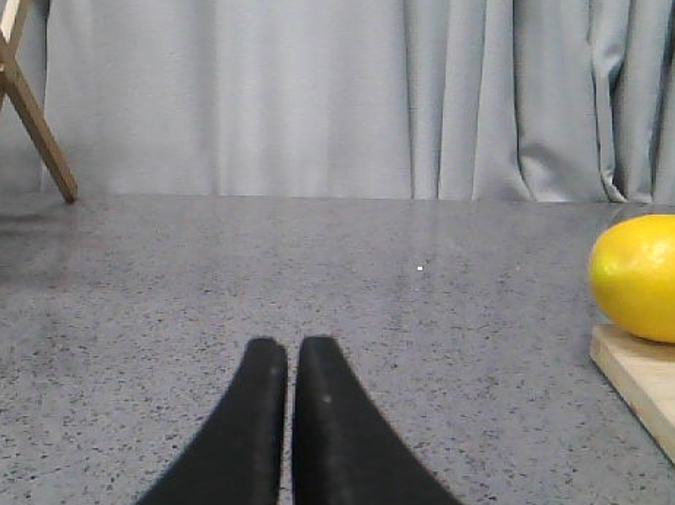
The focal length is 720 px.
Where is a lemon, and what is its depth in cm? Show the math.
Location: (674, 279)
Opposite edges: (673, 215), (673, 342)
Size in pixels = 342 - 215 = 127 px
Real size: about 6.2 cm
Depth = focal length * real size / size in pixels = 720 * 6.2 / 127 = 35.1 cm
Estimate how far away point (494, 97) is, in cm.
69.2
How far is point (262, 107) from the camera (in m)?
0.734
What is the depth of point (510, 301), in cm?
47.6
